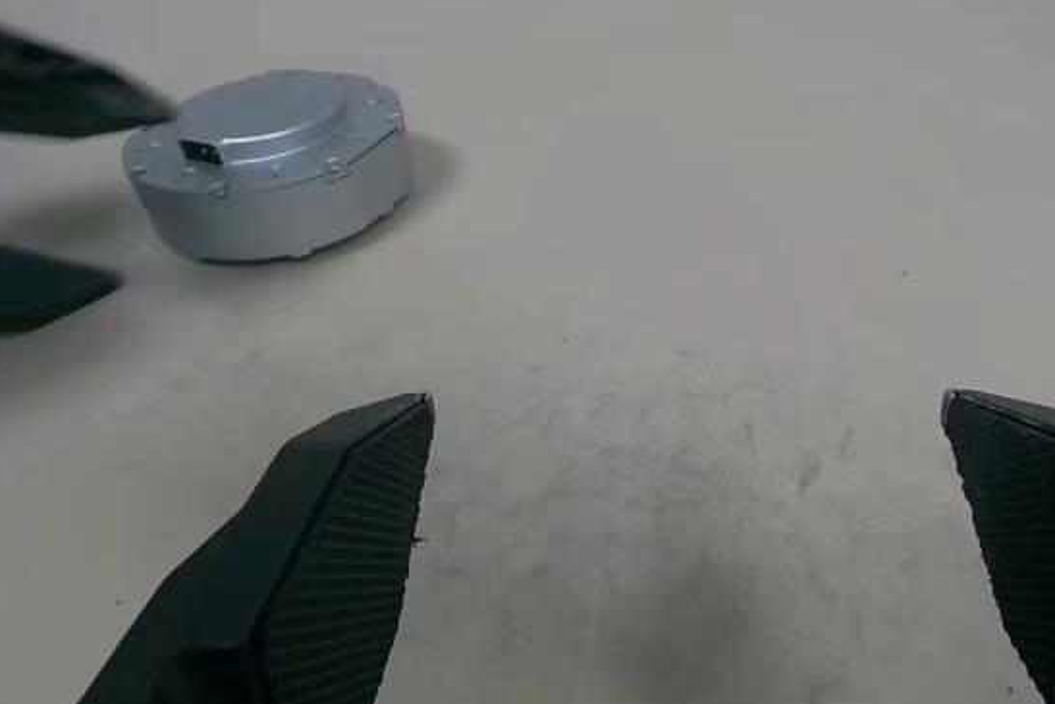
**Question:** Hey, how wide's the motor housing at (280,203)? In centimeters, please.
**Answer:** Probably around 8.5 cm.

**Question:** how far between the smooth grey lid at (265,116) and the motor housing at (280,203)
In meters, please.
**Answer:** About 0.031 m.

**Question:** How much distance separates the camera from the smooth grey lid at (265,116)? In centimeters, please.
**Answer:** About 24.1 cm from the camera.

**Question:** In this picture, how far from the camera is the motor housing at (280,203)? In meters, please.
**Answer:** Estimated at 0.233 m.

